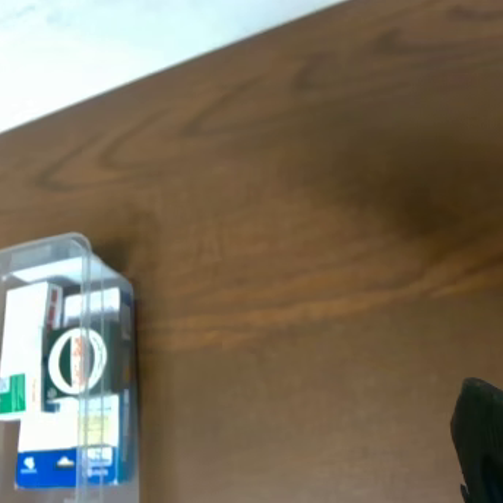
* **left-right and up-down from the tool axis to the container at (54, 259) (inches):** left by 6.0, down by 4.9
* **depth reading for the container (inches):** 17.2
